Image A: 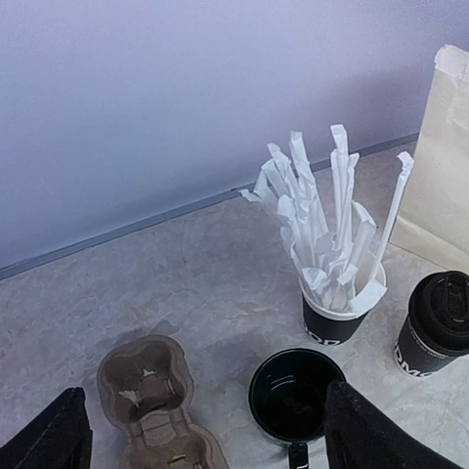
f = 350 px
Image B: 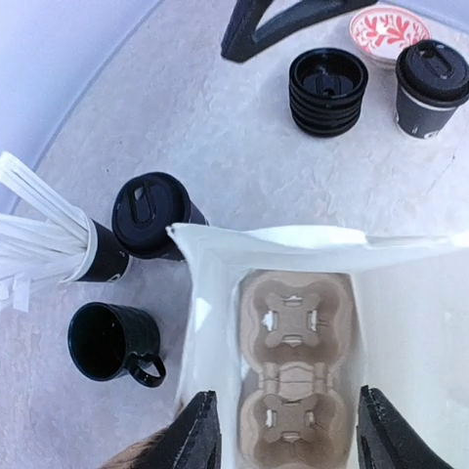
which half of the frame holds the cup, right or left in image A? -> right
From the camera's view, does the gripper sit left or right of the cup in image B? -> right
